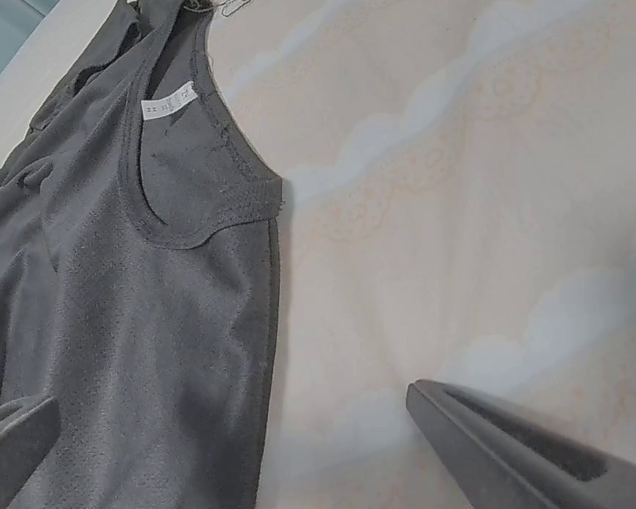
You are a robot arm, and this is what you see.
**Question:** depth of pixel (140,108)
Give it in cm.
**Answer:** 19.7

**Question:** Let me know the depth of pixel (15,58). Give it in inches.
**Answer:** 34.2

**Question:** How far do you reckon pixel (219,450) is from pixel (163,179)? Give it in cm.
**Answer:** 11.9

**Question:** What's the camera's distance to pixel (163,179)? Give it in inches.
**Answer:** 6.4

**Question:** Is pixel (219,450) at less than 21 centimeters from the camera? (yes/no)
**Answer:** Yes

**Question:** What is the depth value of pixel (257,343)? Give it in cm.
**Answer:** 10.8

